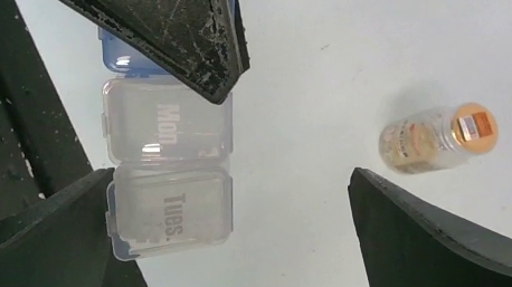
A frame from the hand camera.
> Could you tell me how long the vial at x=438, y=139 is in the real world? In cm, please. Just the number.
10.0
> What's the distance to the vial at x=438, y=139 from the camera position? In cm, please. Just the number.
33.0
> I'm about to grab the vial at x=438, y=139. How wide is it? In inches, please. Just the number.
1.8
